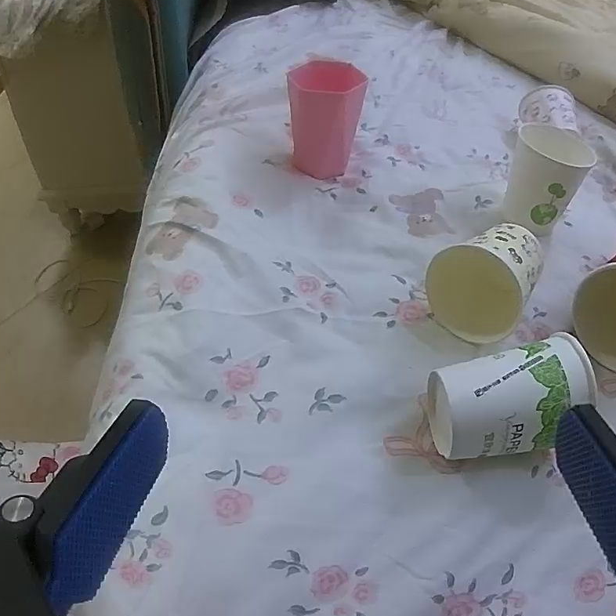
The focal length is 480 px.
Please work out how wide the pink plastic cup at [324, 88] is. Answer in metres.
0.057 metres

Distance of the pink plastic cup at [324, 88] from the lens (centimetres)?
40.3 centimetres

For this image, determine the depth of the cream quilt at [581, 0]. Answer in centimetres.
72.1 centimetres

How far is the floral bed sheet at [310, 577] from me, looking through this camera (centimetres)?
20.1 centimetres

